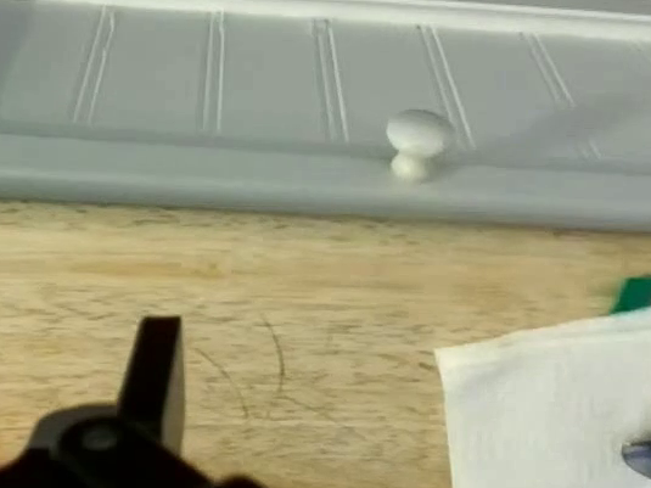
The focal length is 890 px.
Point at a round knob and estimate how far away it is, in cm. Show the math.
Location: (417, 128)
Edges: (392, 171), (432, 112)
Size in pixels = sqrt((432 - 392)^2 + (171 - 112)^2) = 71 px
Real size ≈ 2.8 cm
Distance from the camera = focal length * real size / size in pixels = 890 * 2.8 / 71 = 35.1 cm
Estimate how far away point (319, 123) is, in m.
0.40
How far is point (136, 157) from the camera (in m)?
0.35
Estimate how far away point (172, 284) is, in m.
0.32
